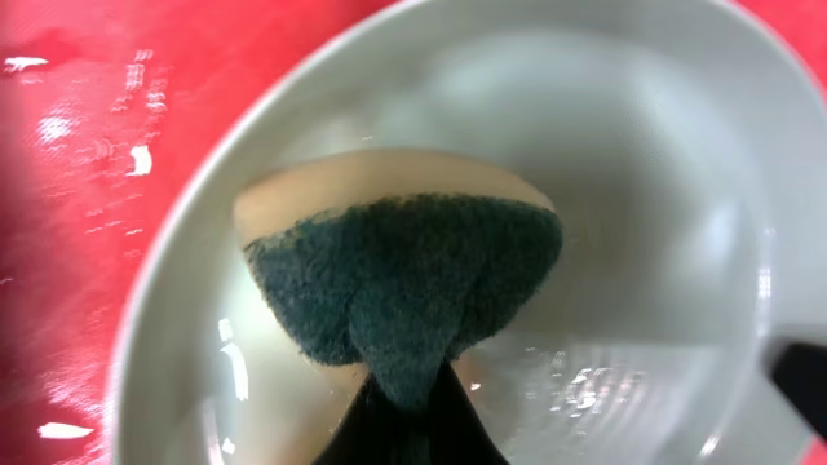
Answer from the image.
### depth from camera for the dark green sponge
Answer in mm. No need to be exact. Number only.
83

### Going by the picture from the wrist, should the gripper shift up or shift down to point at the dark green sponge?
up

